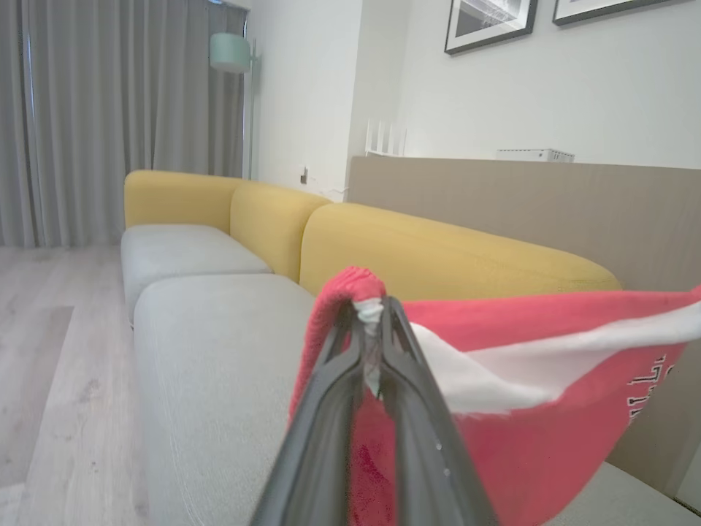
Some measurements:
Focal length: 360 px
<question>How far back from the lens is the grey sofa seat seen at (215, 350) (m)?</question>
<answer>0.824 meters</answer>
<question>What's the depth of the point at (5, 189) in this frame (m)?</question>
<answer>2.648 meters</answer>
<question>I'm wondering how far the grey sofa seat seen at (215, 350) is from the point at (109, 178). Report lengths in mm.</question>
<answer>2841 millimeters</answer>
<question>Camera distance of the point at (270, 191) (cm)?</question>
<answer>201.4 centimeters</answer>
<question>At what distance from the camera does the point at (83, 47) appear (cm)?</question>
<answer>269.3 centimeters</answer>
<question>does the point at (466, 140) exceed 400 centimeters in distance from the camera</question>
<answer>Nope</answer>
